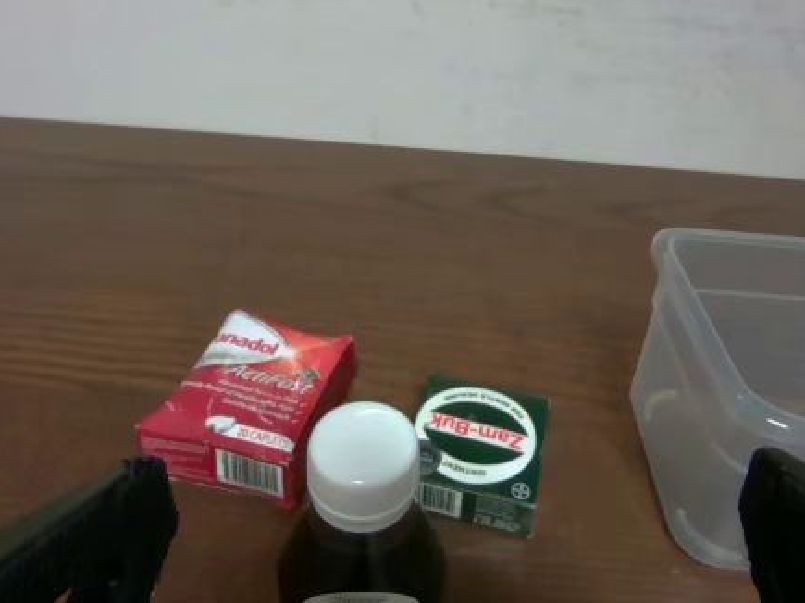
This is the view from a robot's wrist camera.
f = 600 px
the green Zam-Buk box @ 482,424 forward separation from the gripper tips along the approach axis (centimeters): 14.9
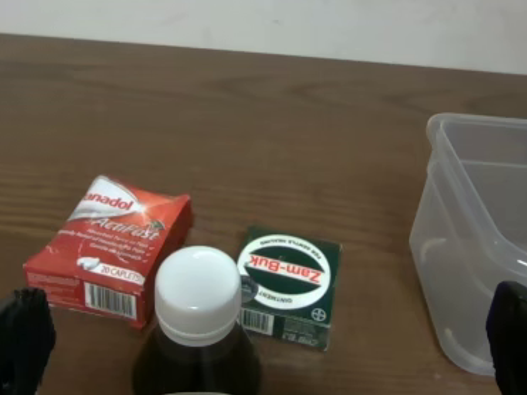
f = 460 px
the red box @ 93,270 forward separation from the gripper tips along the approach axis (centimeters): 12.6
